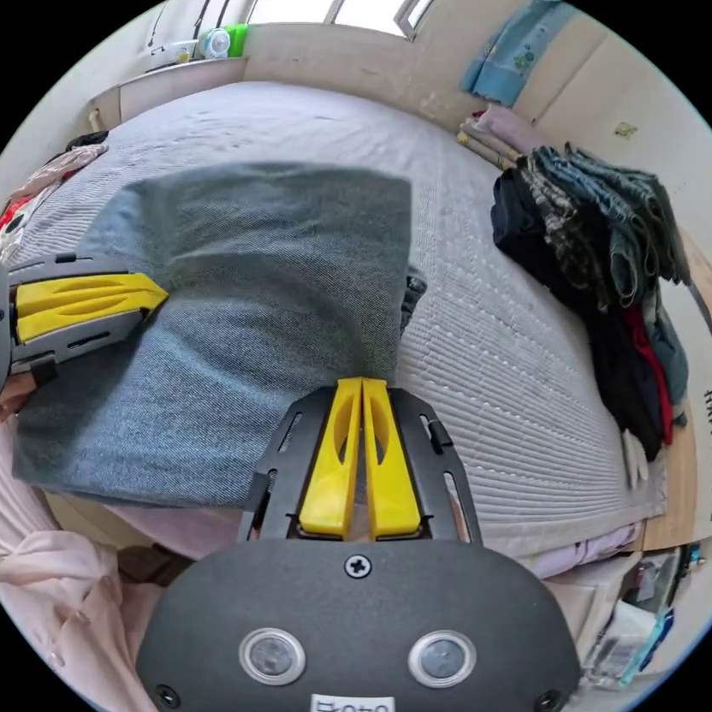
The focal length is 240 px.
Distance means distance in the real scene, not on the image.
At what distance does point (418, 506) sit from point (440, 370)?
163mm

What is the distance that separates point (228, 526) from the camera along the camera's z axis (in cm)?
11.7

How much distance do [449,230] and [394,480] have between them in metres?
0.39

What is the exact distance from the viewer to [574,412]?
0.25 metres

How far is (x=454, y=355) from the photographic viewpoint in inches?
8.72

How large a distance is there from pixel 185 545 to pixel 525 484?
0.30 meters

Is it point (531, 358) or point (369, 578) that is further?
point (531, 358)

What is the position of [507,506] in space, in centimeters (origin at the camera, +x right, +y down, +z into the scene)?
(14.0, 13.5, 16.6)

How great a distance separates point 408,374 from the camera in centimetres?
19.6

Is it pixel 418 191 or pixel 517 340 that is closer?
pixel 517 340

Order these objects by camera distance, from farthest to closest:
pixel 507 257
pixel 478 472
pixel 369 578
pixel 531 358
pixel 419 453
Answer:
pixel 507 257
pixel 531 358
pixel 478 472
pixel 419 453
pixel 369 578

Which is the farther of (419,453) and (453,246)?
(453,246)

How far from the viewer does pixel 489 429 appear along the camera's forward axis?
0.20 m

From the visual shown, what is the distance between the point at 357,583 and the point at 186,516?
0.15 metres

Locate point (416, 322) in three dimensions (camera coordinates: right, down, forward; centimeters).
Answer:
(5.7, -3.3, 22.4)

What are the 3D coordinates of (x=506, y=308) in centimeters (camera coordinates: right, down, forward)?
(20.5, -6.9, 29.2)

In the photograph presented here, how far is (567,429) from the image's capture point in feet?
0.76

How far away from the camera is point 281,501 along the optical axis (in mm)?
59

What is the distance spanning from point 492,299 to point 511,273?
121 mm

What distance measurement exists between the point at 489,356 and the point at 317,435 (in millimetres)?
223

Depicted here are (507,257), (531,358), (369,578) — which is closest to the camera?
(369,578)

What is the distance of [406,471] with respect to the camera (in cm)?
6.9

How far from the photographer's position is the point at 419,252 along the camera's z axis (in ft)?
0.94
